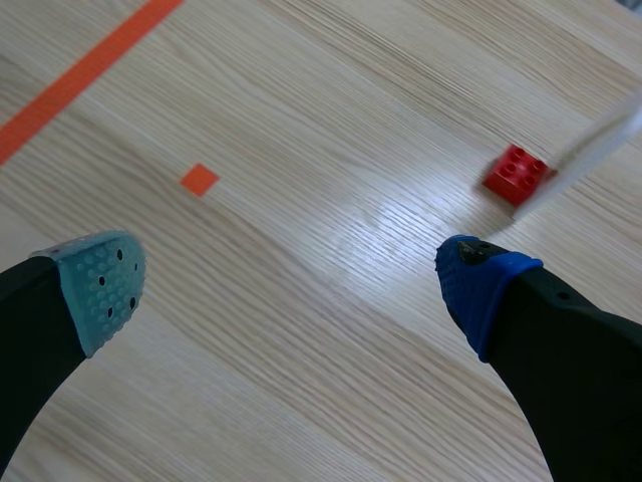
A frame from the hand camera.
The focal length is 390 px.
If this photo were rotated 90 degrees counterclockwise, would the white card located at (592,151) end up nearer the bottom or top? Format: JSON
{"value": "top"}
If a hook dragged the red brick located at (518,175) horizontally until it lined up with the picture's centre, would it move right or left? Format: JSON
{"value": "left"}
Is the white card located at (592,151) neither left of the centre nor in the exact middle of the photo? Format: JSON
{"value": "yes"}
